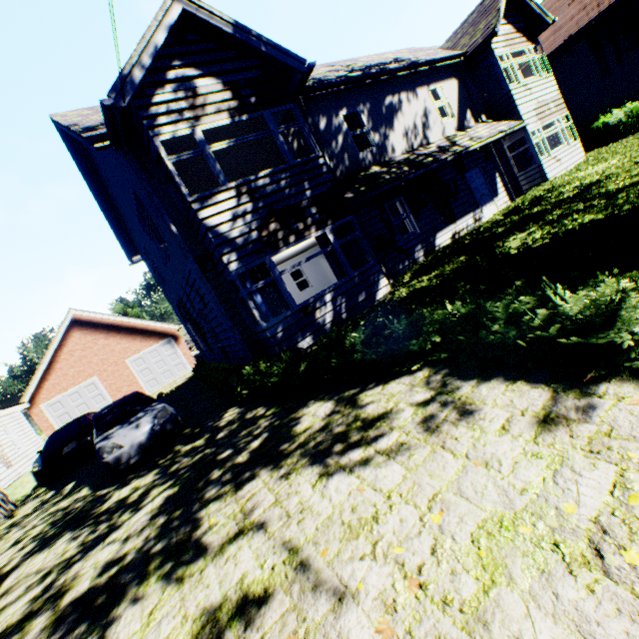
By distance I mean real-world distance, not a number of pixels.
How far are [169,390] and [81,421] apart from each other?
7.00 m

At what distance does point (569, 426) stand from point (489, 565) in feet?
4.77

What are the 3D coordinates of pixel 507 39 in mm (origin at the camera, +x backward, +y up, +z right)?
(-14398, 12621, 8482)

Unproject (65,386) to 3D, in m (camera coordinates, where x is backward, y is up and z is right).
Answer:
(-21.72, -4.58, -17.27)

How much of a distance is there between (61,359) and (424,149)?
83.4 feet

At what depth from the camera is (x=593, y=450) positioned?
2539 mm

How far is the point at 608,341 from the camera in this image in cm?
315

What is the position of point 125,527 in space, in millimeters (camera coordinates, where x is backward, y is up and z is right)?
(-5086, -3314, -3091)

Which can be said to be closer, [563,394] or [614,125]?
[563,394]

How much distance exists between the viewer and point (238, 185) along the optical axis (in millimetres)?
8117

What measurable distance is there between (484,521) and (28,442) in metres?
24.2

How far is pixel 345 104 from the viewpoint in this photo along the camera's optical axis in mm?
11398

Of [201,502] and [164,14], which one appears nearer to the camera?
[201,502]

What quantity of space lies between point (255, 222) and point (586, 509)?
792 centimetres

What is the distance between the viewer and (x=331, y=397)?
18.6 ft

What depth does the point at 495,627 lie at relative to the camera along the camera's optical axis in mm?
1854

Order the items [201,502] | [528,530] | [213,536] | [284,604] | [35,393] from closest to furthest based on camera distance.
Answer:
[528,530], [284,604], [213,536], [201,502], [35,393]

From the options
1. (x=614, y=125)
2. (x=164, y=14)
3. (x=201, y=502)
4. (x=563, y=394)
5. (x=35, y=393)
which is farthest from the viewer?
(x=35, y=393)

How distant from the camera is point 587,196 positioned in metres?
8.80

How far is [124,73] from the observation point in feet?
21.9

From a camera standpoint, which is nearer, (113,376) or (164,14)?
(164,14)

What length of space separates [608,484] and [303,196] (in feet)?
27.7

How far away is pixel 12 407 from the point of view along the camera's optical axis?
18484 millimetres
